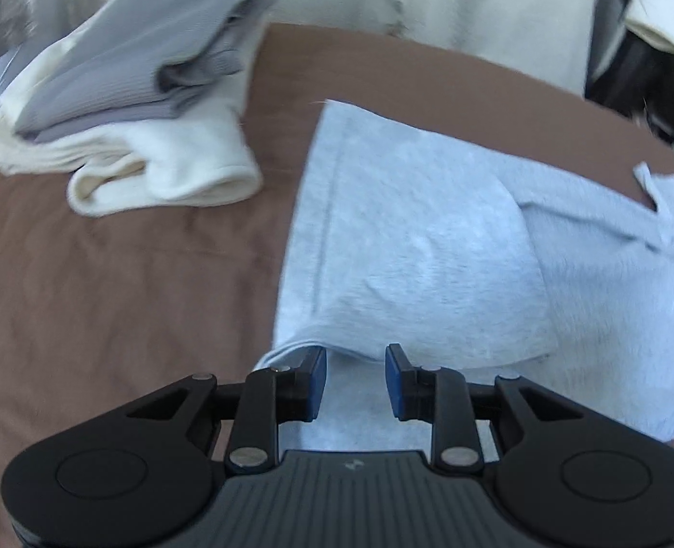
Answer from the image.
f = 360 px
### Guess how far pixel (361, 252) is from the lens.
From where the picture was taken, pixel (361, 252) is about 23.7 cm away.

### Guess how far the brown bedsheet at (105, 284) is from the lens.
From where the picture was taken, the brown bedsheet at (105, 284) is about 21.4 cm away.

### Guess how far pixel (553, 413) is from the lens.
From where the picture was taken, pixel (553, 413) is about 7.5 cm away.

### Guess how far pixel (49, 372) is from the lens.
From where the picture was taken, pixel (49, 372) is about 17.2 cm away.

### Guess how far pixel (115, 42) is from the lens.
From where the picture was taken, pixel (115, 42) is about 23.8 cm away.

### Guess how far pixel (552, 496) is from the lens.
From where the picture was taken, pixel (552, 496) is about 4.5 cm away.

